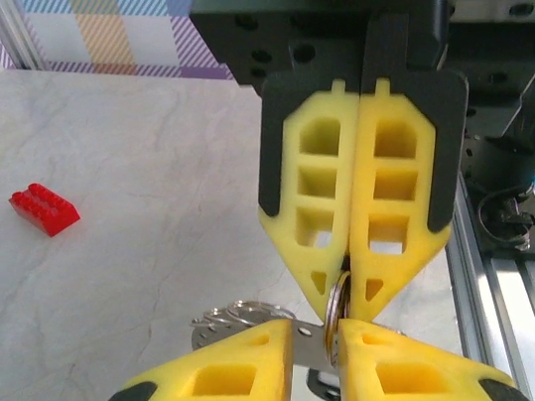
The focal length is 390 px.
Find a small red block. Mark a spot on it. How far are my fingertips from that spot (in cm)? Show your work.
Where the fingertips would meet: at (315, 341), depth ~ 9.3 cm
Small red block: at (38, 204), depth ~ 37.4 cm
Forward = object depth - fingertip depth = 37.4 - 9.3 = 28.1 cm
Right of the fingertips ~ -26.6 cm
Down from the fingertips ~ -2.4 cm
Straight-line distance = sqrt(forward**2 + right**2 + down**2) = sqrt(28.1**2 + (-26.6)**2 + (-2.4)**2) = 38.8 cm
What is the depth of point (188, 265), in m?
0.346
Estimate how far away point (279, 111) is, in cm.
10.2
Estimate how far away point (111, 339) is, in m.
0.291
